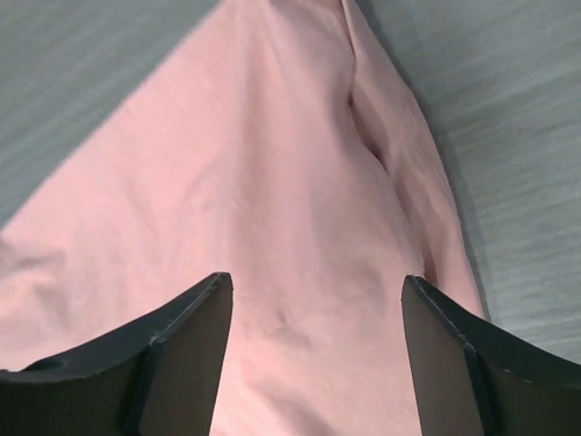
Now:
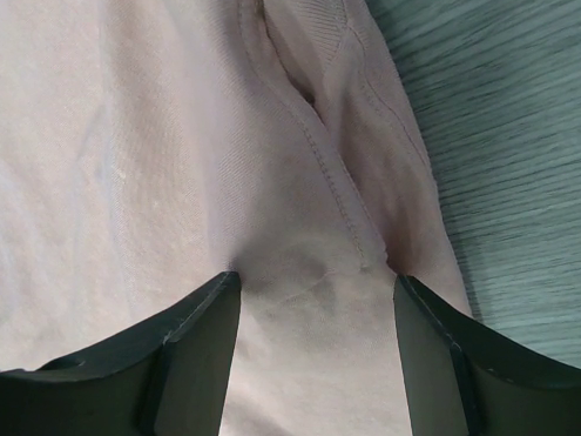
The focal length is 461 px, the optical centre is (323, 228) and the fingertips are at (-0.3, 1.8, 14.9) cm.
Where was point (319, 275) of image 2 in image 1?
[375, 280]
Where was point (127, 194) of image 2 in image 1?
[236, 220]
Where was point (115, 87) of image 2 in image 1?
[240, 144]
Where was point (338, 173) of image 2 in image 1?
[394, 208]
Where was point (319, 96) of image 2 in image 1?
[384, 155]
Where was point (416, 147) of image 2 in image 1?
[446, 195]
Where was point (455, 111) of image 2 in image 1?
[473, 169]
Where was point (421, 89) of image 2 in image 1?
[450, 154]
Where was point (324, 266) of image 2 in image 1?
[379, 273]
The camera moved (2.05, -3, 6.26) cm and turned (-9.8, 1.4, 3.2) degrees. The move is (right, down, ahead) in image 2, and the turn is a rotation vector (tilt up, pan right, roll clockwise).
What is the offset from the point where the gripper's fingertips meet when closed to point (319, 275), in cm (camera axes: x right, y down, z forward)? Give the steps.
Match in image 1: (375, 280)
Lens distortion: small
Corrected for the turn = (375, 280) rotated by (9.8, -1.4, -3.2) degrees = (364, 198)
Shift in y = 198 - 275 = -77 px
Pixels from centre = 198 - 228 = -30 px
Depth = (focal length · move down - pixels from centre · move ahead) / shift = (461 · (-3) - (-30) · 6.26) / (-77) = (-1383 - (-187.8)) / (-77) = -1195.2 / (-77) = 15.5 cm
Right of the camera = (x - centre x) · depth / focal length = (319 - 323) · 15.5 / 461 = -0.1 cm
Down from the camera = (y - centre y) · depth / focal length = (275 - 228) · 15.5 / 461 = 1.6 cm
Offset = (right, down, depth) - fingertips = (-0.1, 1.6, 15.5) - (-0.3, 1.8, 14.9) = (0.2, -0.2, 0.6) cm
Between the fingers? maybe
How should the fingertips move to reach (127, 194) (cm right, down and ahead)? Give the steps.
Match in image 1: (236, 220)
Lens distortion: small
Corrected for the turn = (236, 220) rotated by (9.8, -1.4, -3.2) degrees = (220, 145)
Shift in x = 220 - 127 = 93 px
Pixels from centre = 220 - 323 = -103 px
Depth = (focal length · move right - pixels from centre · move ahead) / shift = (461 · 2.05 - (-103) · 6.26) / 93 = (945.05 - (-644.78)) / 93 = 1589.83 / 93 = 17.1 cm
Right of the camera = (x - centre x) · depth / focal length = (127 - 323) · 17.1 / 461 = -7.3 cm
Down from the camera = (y - centre y) · depth / focal length = (194 - 228) · 17.1 / 461 = -1.3 cm
Offset = (right, down, depth) - fingertips = (-7.3, -1.3, 17.1) - (-0.3, 1.8, 14.9) = (-7.0, -3.1, 2.2) cm
Between the fingers? no
